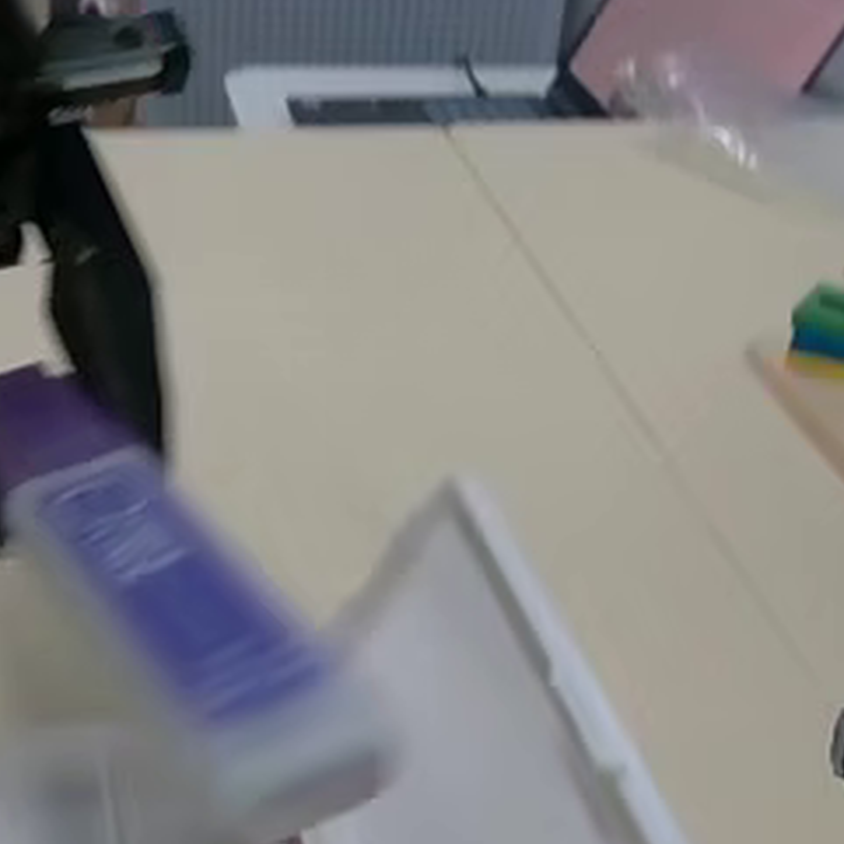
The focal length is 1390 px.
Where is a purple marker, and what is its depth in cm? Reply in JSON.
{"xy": [271, 719], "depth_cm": 19.2}
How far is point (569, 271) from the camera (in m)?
0.65
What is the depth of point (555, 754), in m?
0.26
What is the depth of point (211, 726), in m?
0.19
